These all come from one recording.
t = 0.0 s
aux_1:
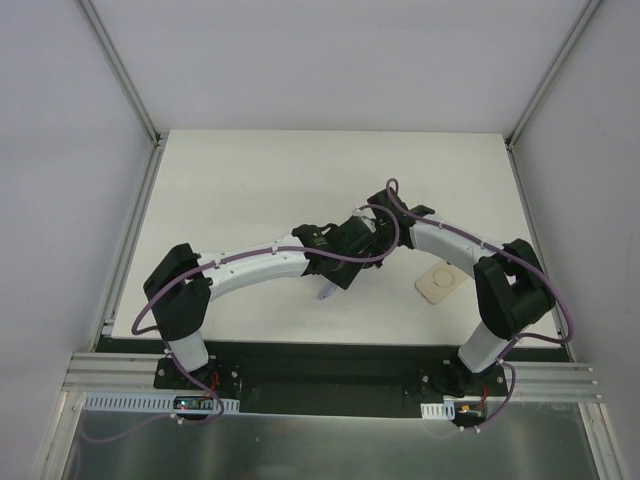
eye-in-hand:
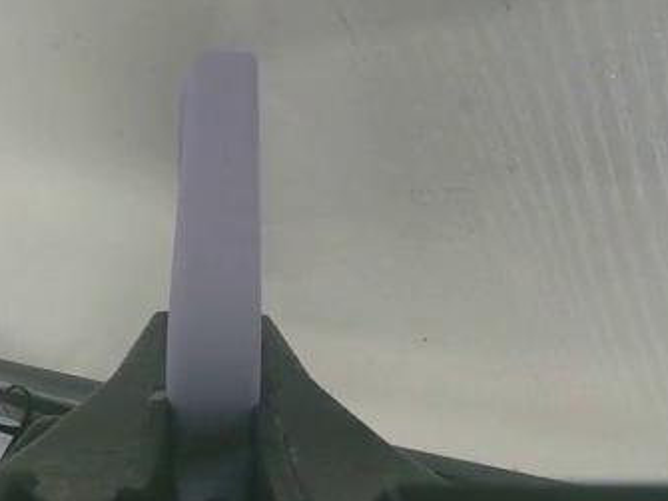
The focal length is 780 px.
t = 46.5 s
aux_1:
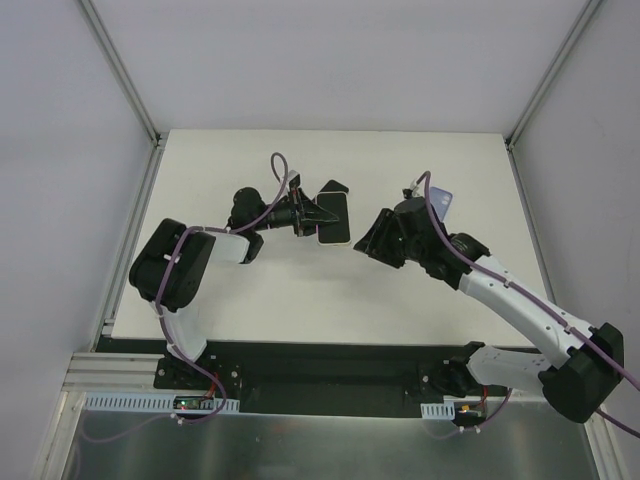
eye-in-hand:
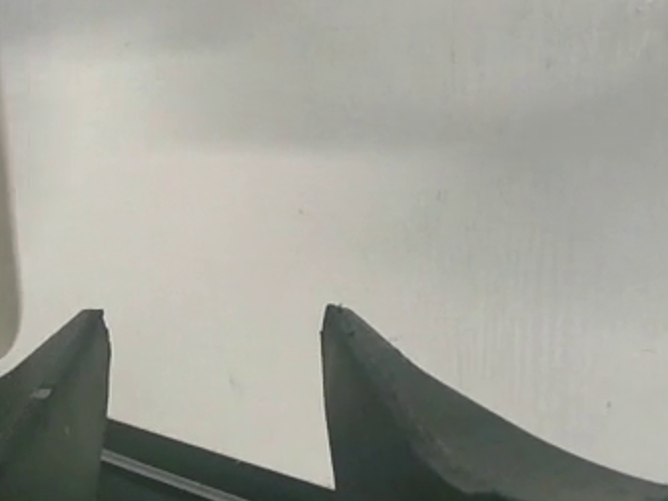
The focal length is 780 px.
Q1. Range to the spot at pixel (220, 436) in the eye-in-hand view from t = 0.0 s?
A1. The camera is 0.098 m from the spot at pixel (220, 436) in the eye-in-hand view from t = 0.0 s.

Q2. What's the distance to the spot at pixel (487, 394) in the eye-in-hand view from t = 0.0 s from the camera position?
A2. It's 0.261 m away.

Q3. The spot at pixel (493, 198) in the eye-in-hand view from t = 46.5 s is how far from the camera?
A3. The spot at pixel (493, 198) in the eye-in-hand view from t = 46.5 s sits about 0.296 m away.

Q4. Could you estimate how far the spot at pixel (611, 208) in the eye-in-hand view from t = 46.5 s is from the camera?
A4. Close to 0.278 m.

